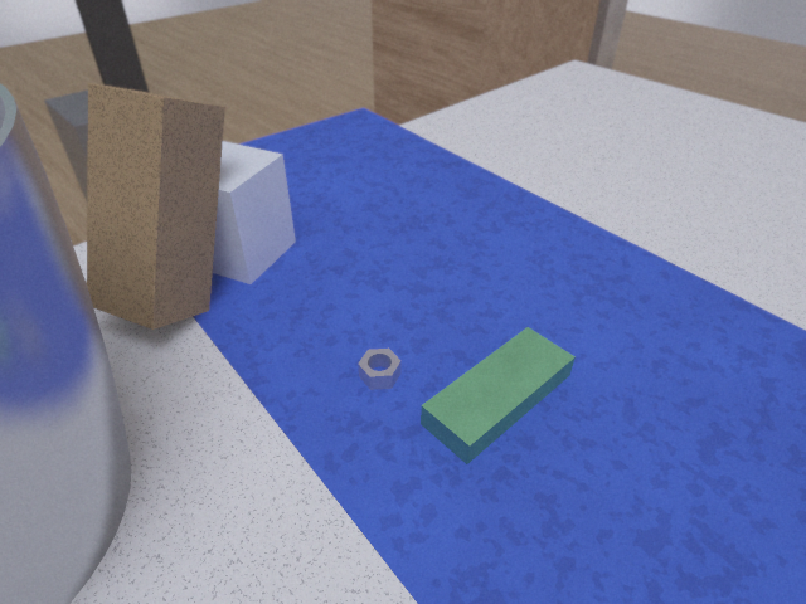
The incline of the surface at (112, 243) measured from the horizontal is 65°.
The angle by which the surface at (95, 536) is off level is 80°.
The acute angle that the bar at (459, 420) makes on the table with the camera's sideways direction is 42°.
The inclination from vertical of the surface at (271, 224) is 0°.
